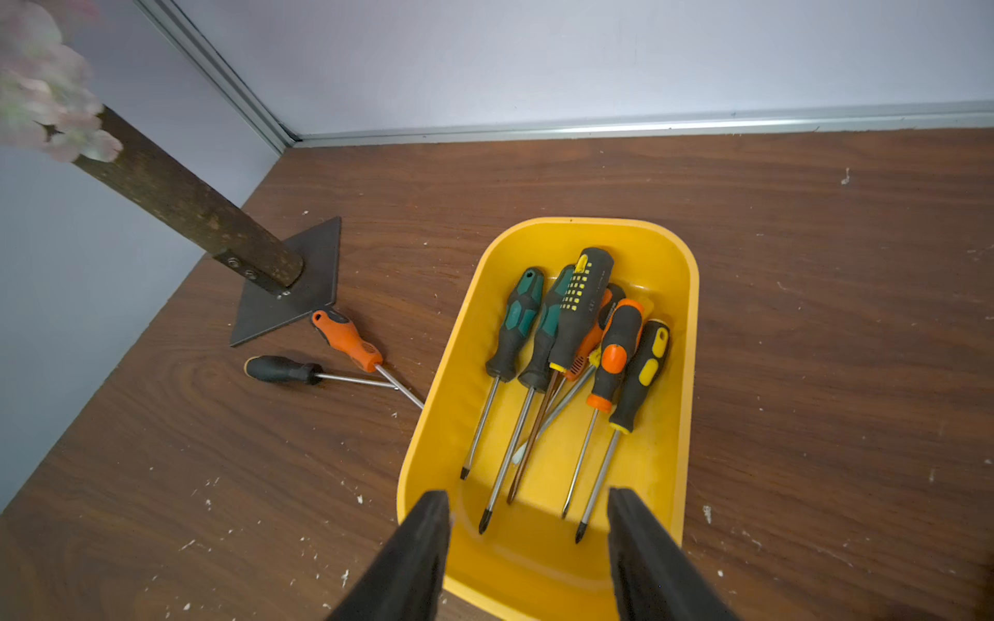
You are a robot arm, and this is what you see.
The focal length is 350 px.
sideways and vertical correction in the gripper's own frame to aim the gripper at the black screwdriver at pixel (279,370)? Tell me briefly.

You'd move 0.254 m left and 0.126 m down.

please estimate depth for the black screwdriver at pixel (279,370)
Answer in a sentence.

The black screwdriver at pixel (279,370) lies at roughly 0.366 m from the camera.

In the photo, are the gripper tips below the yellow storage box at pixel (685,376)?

Yes.

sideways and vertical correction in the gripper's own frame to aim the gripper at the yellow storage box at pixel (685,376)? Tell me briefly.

You'd move 0.097 m right and 0.038 m down.

